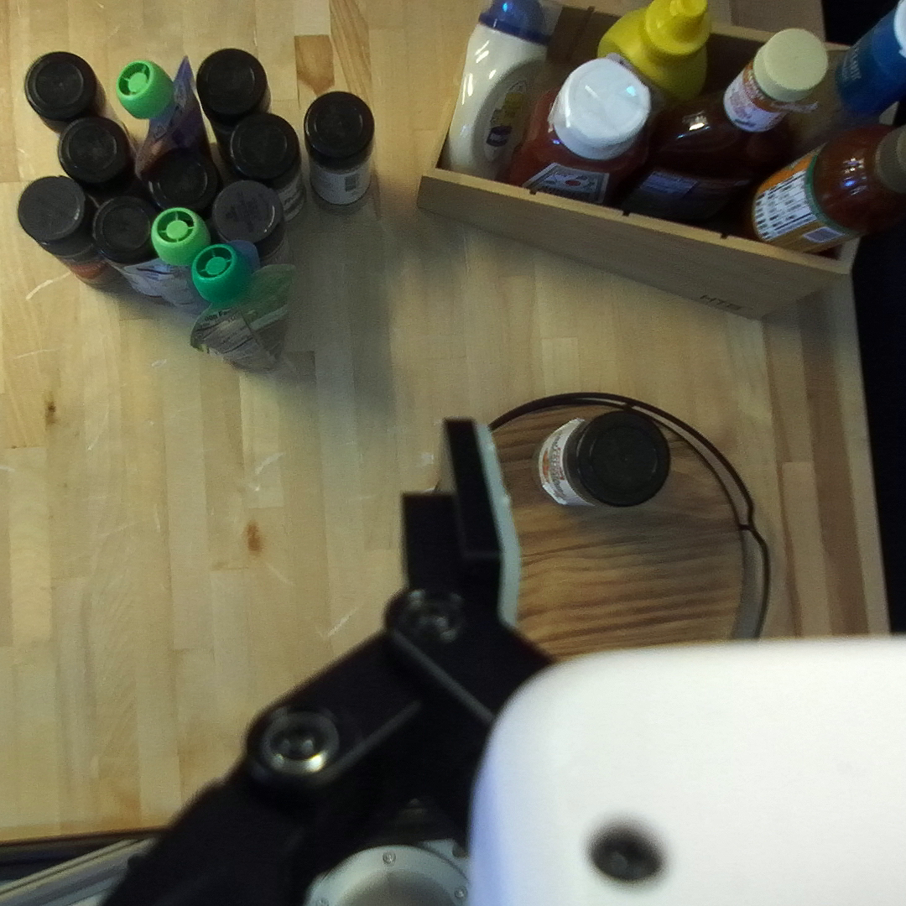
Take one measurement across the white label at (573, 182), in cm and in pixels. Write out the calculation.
Real size ≈ 4.8 cm
Edges: (533, 175), (605, 189)
Size in the image = √((605 − 533)² + (189 − 175)²) = 73 px
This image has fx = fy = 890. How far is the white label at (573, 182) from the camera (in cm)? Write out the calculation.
Distance = focal length × real size / size in the image = 890 × 4.8 / 73 = 58.5 cm
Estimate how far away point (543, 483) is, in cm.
60.9
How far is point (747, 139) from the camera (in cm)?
51.5
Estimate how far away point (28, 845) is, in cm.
61.1
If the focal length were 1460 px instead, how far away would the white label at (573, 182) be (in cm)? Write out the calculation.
Distance = focal length × real size / size in the image = 1460 × 4.8 / 73 = 96.0 cm
